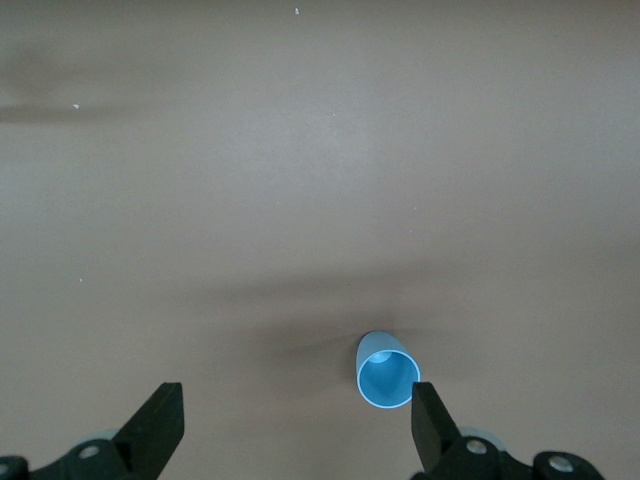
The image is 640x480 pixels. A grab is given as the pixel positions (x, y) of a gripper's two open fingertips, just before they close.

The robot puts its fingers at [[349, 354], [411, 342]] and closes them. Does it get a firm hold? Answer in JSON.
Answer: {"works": true}

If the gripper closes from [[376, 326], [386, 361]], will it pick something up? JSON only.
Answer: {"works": true}

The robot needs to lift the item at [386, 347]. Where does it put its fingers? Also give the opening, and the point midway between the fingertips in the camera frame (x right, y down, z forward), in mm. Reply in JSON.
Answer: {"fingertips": [[348, 353], [410, 340]], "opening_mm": 87, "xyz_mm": [76, 140, 526]}

